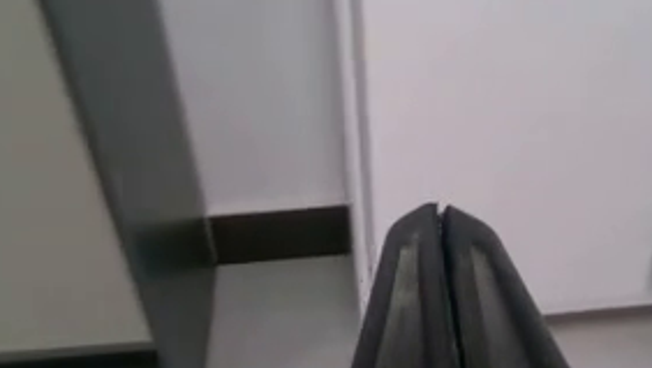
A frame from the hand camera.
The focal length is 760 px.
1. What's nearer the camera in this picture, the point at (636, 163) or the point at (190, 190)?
the point at (636, 163)
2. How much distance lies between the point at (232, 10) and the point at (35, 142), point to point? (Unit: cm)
29.9 centimetres
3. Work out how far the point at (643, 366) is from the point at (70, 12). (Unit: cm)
60.1 centimetres
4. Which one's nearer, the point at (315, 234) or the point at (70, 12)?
the point at (70, 12)
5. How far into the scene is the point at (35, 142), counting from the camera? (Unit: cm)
52.9 centimetres
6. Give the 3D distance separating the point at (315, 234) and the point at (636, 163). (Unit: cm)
43.5 centimetres
